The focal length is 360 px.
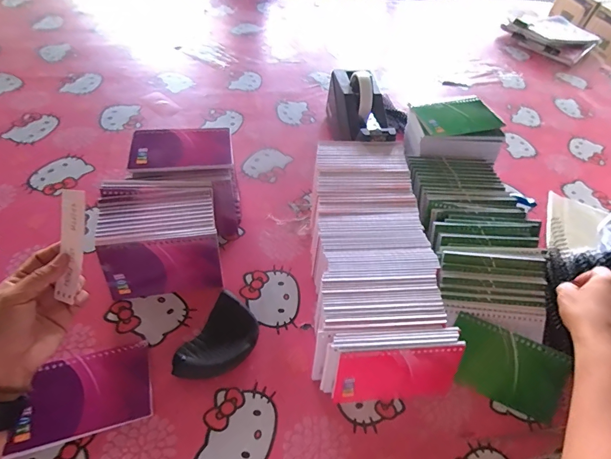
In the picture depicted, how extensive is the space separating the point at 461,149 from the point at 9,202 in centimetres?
67.7

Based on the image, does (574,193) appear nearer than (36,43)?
Yes

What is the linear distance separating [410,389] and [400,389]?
0.037 ft

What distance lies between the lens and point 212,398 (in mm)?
385

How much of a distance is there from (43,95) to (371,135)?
611mm

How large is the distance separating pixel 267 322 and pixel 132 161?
0.271 m

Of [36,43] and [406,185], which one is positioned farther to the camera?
[36,43]

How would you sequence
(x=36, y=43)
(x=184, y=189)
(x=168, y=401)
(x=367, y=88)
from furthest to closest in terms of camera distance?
(x=36, y=43), (x=367, y=88), (x=184, y=189), (x=168, y=401)

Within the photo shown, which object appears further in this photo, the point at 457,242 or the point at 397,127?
the point at 397,127

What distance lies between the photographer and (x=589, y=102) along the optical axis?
0.856 meters

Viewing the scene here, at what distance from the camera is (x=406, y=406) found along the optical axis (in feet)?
1.317

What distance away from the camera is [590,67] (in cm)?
96.5

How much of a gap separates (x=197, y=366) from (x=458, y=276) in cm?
31.7

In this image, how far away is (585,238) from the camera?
0.583 m

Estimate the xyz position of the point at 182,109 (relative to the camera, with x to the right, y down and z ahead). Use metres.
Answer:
(-0.236, -0.231, 0.698)

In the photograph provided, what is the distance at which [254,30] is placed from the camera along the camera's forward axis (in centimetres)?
98.1

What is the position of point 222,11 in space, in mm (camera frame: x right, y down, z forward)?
(-230, -607, 1014)

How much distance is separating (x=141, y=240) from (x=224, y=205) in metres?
0.128

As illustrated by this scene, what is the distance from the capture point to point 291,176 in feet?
1.991

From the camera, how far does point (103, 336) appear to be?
417 mm

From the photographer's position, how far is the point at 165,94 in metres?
0.727

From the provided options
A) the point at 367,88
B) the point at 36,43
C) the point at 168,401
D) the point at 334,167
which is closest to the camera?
the point at 168,401

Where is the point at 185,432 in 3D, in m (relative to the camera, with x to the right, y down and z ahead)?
(-0.121, 0.205, 0.367)
